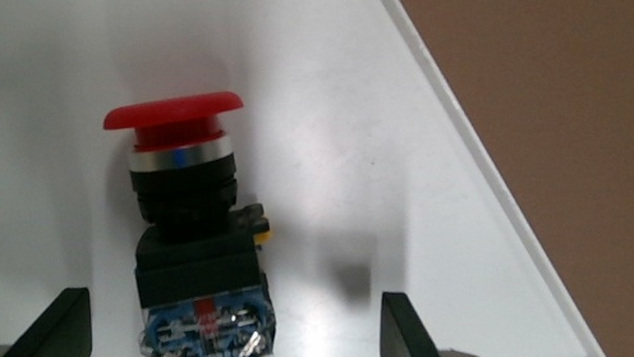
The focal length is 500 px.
the drawer near column 14, row 5 from gripper fingertips - 12.1 cm.
side shift to align with the red-capped button near column 188, row 223 - Left 1.3 cm.
tool-frame up/down offset to the red-capped button near column 188, row 223 - Up 3.5 cm.
distance from camera to the red-capped button near column 188, row 223 - 13.6 cm.
